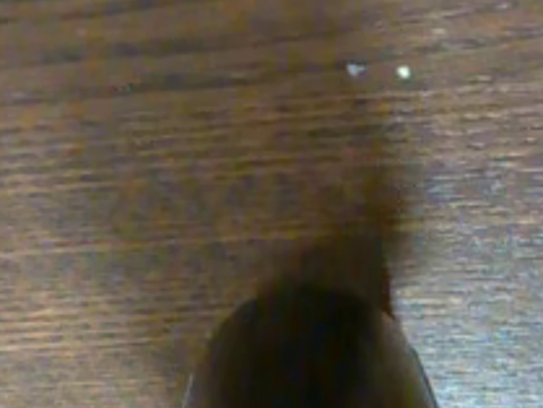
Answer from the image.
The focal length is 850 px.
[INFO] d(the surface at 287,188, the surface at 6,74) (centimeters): 4.3
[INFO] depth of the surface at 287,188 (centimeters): 12.4
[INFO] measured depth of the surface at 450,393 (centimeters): 12.9
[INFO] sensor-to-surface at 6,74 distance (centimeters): 12.2
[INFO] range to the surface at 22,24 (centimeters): 12.0
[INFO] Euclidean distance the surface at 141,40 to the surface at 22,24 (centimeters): 1.7
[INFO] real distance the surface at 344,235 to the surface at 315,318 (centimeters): 2.0
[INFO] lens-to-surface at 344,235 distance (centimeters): 12.5
